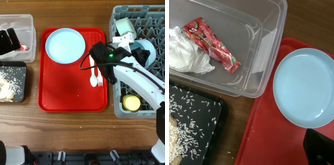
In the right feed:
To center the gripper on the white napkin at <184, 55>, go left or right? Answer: Left
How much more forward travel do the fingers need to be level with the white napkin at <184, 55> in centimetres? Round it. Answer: 20cm
